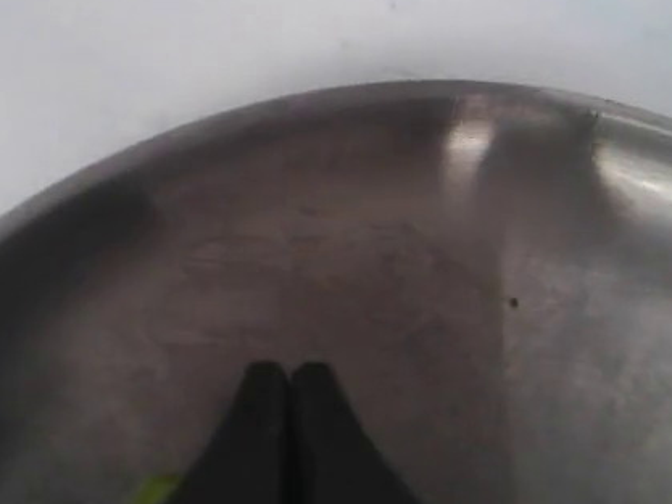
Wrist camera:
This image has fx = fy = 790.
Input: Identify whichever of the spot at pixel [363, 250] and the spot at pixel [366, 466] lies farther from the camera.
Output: spot at pixel [363, 250]
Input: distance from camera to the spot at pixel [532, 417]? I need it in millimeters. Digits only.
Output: 141
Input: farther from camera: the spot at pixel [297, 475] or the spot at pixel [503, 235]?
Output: spot at pixel [503, 235]
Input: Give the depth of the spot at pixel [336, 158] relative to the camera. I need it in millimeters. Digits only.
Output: 146
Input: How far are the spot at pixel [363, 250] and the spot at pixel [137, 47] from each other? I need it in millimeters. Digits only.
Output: 58
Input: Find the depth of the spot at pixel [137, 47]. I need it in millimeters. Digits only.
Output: 149
